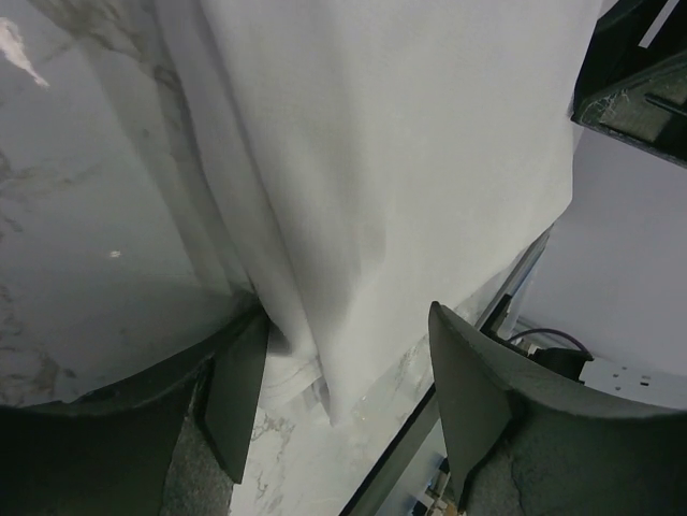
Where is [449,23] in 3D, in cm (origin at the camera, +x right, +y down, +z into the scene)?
(3.0, -7.2, 12.7)

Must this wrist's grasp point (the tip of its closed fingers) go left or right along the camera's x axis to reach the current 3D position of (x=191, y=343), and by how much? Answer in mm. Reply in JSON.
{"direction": "left", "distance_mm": 47}

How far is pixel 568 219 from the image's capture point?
0.740 metres

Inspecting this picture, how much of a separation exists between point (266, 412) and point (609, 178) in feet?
2.209

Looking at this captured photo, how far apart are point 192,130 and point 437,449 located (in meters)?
0.829

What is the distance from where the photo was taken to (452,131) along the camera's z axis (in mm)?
158

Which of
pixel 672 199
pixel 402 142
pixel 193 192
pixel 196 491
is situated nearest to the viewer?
pixel 196 491

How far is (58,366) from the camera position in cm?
9.7

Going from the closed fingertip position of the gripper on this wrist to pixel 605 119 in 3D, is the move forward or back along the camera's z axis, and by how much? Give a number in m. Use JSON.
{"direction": "forward", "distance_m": 0.071}

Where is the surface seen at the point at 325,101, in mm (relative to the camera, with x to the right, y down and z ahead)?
(-6, -39, 104)

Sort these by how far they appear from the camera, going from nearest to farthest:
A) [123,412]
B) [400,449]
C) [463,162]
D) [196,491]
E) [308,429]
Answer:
1. [123,412]
2. [196,491]
3. [463,162]
4. [308,429]
5. [400,449]

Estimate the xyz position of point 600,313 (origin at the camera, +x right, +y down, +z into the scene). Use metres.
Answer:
(0.487, 0.104, 0.810)

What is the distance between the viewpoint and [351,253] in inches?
5.48

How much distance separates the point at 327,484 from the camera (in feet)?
1.040

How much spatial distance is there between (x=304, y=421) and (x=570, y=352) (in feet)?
1.447

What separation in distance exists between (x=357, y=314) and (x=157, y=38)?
11.2cm

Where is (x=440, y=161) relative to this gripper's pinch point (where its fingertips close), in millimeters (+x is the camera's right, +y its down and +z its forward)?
(37, -57, 14)

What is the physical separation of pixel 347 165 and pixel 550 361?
52.8cm

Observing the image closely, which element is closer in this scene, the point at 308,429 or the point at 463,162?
the point at 463,162

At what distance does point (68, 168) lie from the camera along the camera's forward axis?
8.1cm

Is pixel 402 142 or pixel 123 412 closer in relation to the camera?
pixel 123 412

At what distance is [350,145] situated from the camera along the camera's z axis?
11.8cm

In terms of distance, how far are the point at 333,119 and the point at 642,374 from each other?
1.734 ft

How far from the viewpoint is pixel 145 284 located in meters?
0.107

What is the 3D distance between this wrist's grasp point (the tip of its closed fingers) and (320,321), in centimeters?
1.0

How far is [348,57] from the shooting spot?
10.3 cm
